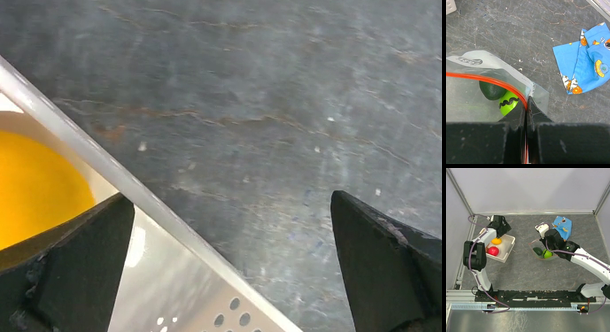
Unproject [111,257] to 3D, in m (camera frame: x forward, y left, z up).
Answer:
(0.124, 0.039, -0.032)

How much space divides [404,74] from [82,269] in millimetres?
260

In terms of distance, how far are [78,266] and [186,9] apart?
0.511 ft

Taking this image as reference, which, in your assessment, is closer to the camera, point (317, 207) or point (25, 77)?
point (25, 77)

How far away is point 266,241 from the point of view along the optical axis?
0.828ft

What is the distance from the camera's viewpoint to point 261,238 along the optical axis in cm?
25.0

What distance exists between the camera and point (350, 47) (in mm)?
238

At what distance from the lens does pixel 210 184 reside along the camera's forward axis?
228 mm

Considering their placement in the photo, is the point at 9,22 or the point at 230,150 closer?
the point at 9,22

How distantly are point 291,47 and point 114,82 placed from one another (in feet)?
0.38

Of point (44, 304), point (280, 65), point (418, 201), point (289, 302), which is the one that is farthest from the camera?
point (418, 201)

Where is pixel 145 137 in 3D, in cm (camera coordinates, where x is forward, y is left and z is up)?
(20.8, 4.5, 1.7)

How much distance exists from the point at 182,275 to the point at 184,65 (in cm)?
13.6

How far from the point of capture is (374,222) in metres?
0.10

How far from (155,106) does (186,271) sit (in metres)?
0.11

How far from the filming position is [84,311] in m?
0.10

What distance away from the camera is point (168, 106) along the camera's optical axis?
0.21 m

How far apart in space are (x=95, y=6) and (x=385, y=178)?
0.24 m

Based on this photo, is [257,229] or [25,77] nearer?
[25,77]

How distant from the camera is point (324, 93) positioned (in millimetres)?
240

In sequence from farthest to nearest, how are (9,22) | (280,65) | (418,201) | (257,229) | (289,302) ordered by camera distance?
(418,201) > (289,302) > (257,229) > (280,65) > (9,22)

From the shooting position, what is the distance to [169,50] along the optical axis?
0.20 meters

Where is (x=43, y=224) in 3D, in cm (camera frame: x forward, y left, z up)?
(15.7, 7.9, -2.6)
